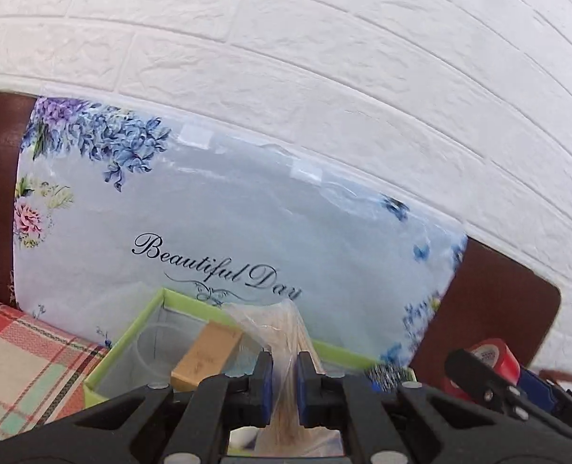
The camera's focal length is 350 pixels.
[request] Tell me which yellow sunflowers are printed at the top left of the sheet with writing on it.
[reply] The flowers at the top left of that sheet are not yellow sunflowers but clusters of blue and purple blossoms.
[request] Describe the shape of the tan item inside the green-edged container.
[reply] It is a rectangular block with flat sides.
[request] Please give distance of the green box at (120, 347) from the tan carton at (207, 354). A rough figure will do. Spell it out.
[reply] sixty-nine millimetres
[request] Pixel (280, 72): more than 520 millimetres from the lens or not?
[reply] no
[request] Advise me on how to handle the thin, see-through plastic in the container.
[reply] Pinch it gently and lift it slowly, since it looks thin and could snag or tear.
